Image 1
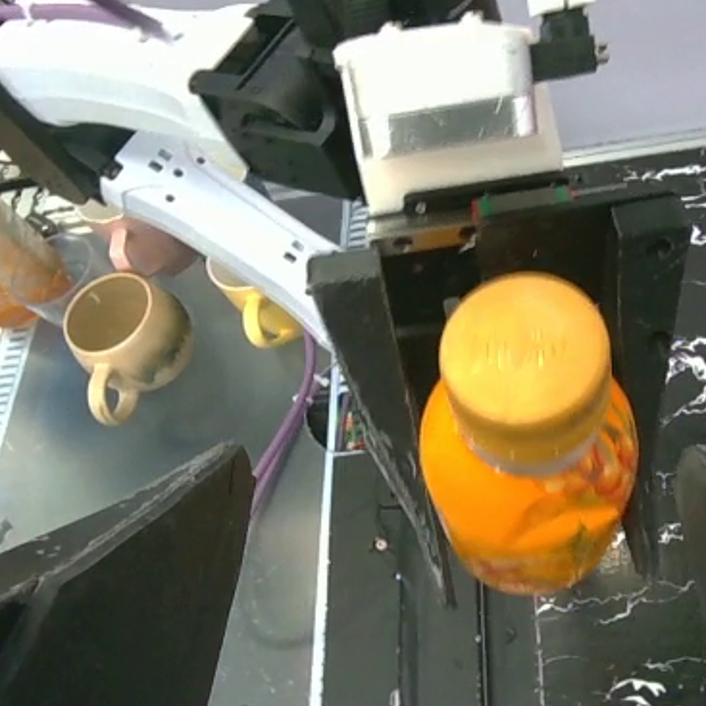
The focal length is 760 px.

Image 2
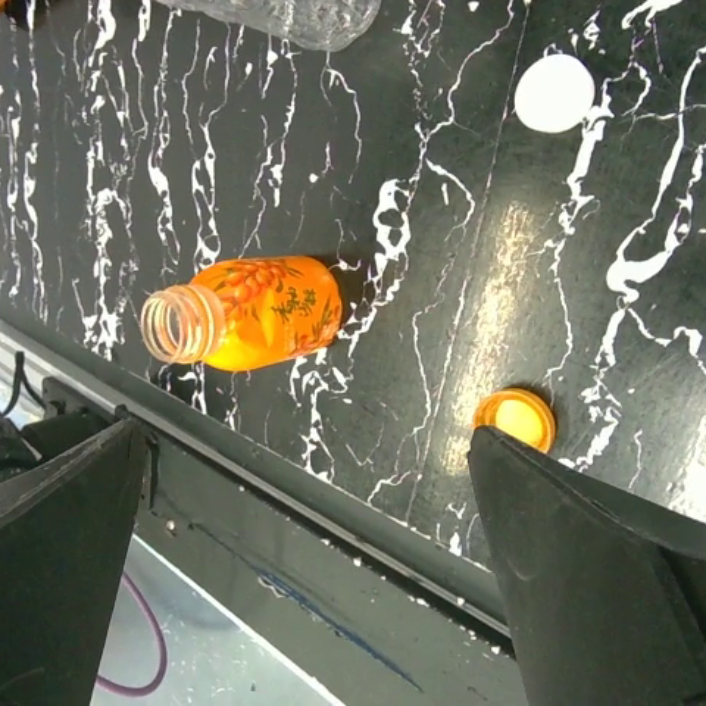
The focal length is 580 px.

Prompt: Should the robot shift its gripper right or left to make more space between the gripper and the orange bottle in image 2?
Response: right

